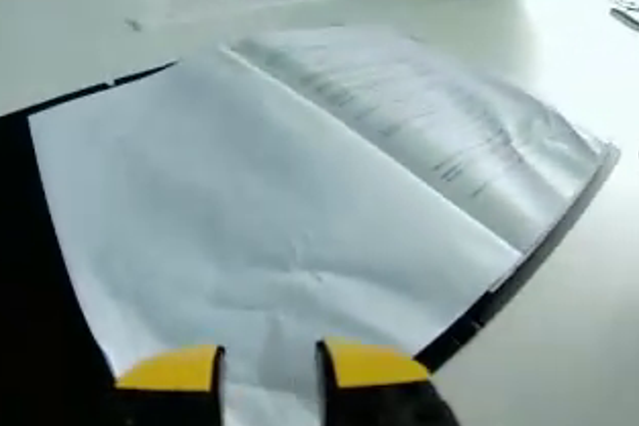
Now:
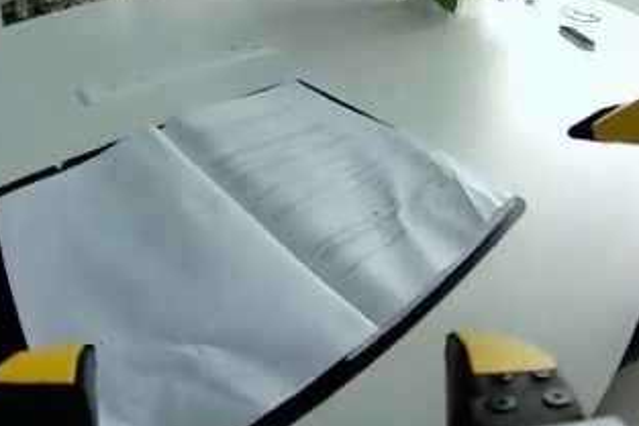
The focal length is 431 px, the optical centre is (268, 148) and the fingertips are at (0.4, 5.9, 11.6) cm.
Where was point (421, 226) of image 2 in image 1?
[538, 155]
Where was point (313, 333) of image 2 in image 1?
[453, 257]
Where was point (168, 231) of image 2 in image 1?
[255, 144]
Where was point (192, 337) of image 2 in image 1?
[305, 262]
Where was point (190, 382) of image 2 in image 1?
[307, 318]
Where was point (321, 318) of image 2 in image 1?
[459, 242]
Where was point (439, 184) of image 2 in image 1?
[545, 119]
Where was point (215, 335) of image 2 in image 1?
[334, 259]
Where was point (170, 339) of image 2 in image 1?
[273, 265]
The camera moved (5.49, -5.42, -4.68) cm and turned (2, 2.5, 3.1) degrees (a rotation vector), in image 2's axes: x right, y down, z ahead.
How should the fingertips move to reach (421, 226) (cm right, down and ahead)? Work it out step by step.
Same point in image 1: (538, 155)
Lens distortion: too large to triangulate
Estimated depth: about 29.9 cm
Right of the camera: about 11.3 cm
Down from the camera: about 5.8 cm
From the fingertips = (right, down, depth) - fingertips = (11.3, 5.8, 29.9) - (0.4, 5.9, 11.6) = (10.9, -0.1, 18.3) cm
Is that point where the fingertips would close? no
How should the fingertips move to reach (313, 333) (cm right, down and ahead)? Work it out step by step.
Same point in image 1: (453, 257)
Lens distortion: too large to triangulate
Estimated depth: about 23.2 cm
Right of the camera: about 2.6 cm
Down from the camera: about 10.7 cm
From the fingertips = (right, down, depth) - fingertips = (2.6, 10.7, 23.2) - (0.4, 5.9, 11.6) = (2.2, 4.8, 11.6) cm
Is that point where the fingertips would close? no
